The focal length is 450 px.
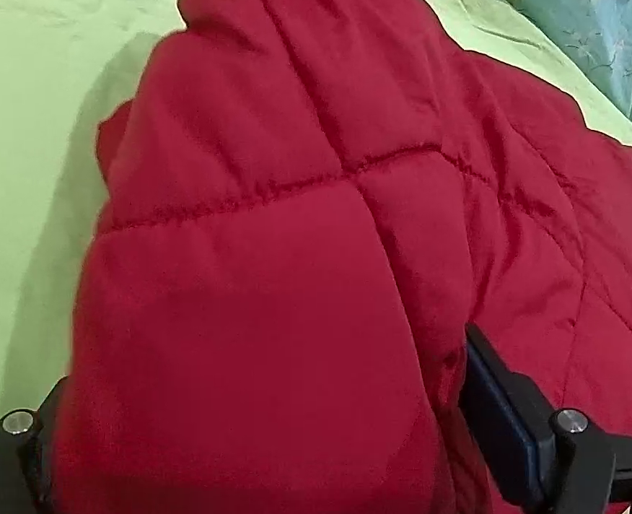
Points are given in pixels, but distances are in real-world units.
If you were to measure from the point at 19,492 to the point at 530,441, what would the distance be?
91 mm

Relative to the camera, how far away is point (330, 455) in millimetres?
85

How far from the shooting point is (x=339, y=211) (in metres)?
0.106

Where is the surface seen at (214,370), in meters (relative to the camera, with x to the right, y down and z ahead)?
(-0.020, 0.023, 0.085)

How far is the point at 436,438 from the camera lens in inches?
3.80

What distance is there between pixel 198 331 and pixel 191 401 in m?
0.014

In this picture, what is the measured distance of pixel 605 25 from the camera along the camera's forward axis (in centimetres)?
58.8

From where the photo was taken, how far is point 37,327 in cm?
13.5

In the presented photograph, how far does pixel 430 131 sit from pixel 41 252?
0.471 ft

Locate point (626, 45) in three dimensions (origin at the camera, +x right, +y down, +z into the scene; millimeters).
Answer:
(618, -388, 640)

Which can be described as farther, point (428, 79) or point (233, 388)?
point (428, 79)

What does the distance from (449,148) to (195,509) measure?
12.3 centimetres

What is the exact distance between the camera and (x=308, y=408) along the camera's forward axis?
0.088 metres

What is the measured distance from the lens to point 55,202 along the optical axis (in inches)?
6.14

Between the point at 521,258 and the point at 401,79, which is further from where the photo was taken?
the point at 521,258

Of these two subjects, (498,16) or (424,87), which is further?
(498,16)

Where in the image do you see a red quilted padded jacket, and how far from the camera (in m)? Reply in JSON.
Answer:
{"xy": [317, 243], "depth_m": 0.102}

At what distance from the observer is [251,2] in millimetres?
115
